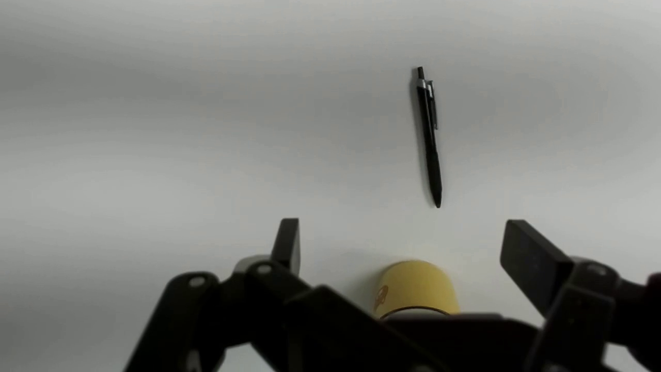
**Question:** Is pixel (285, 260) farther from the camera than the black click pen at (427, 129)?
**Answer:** no

